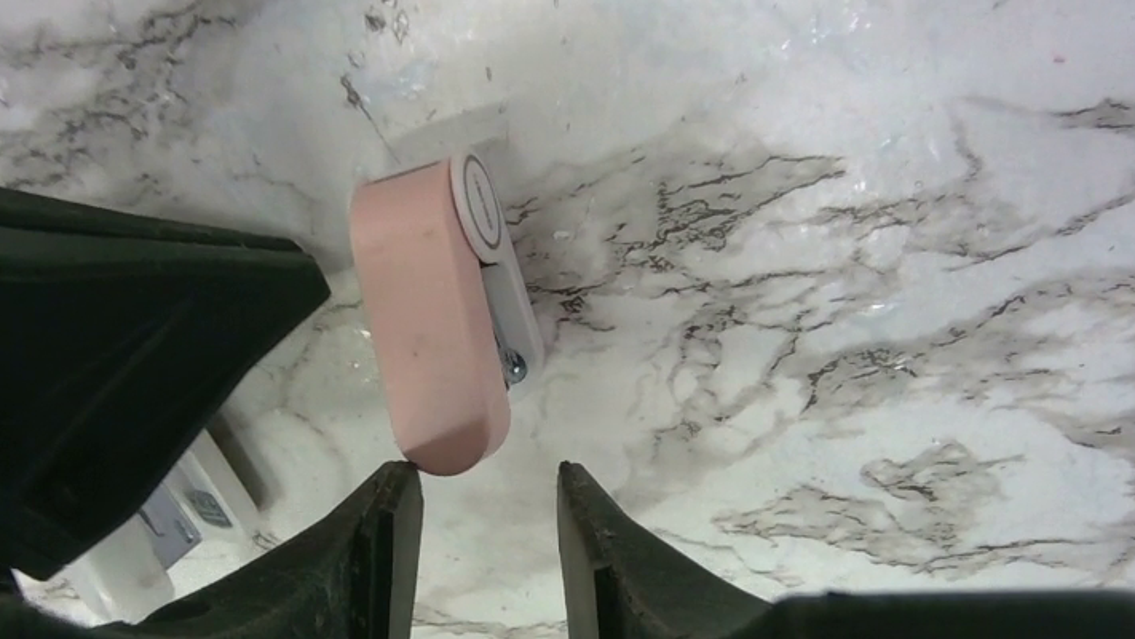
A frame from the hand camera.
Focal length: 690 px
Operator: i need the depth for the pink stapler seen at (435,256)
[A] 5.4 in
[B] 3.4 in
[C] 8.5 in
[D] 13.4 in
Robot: [A] 5.4 in
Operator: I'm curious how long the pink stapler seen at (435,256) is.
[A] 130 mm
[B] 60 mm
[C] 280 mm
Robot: [B] 60 mm
